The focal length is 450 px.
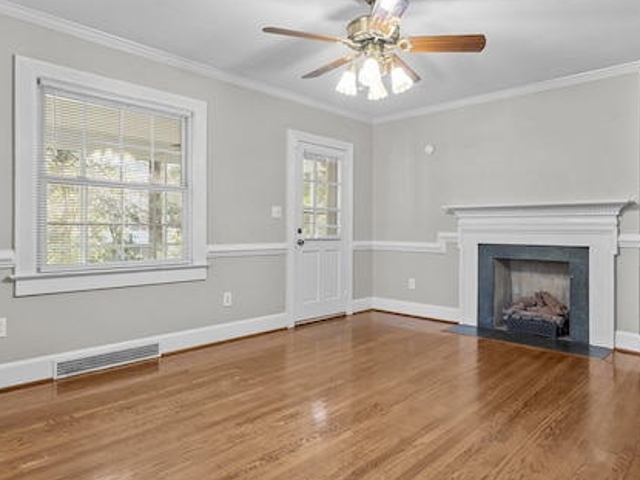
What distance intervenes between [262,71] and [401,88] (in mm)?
1690

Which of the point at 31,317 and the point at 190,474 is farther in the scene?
the point at 31,317

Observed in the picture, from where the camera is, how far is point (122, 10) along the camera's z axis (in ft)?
10.3

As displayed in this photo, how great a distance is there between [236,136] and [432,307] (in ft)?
9.33

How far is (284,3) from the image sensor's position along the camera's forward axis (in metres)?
2.90

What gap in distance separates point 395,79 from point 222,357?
2.54m

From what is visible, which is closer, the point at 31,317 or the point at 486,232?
the point at 31,317

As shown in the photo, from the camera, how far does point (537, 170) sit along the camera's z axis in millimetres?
4285

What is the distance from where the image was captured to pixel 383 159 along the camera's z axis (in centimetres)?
566

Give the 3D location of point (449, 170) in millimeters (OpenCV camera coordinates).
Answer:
(1485, -789, 5011)

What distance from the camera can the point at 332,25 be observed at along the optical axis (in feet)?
10.4

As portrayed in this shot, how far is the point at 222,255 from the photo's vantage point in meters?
4.29

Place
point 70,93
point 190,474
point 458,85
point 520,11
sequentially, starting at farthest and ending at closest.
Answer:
point 458,85 > point 70,93 > point 520,11 > point 190,474

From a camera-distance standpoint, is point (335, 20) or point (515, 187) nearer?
point (335, 20)

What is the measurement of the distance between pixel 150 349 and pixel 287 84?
2706 mm

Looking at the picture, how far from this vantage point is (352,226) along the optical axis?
5.47 meters

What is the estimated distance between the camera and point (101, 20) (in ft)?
10.8

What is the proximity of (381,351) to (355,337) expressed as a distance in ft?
1.77

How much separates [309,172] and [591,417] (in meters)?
3.58

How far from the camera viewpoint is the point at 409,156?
5.39 m

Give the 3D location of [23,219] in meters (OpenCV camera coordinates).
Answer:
(-1.94, -0.14, 3.24)

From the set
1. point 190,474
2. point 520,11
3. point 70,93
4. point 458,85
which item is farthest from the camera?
point 458,85

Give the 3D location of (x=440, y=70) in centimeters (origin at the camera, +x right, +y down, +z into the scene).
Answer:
(108, -151, 393)
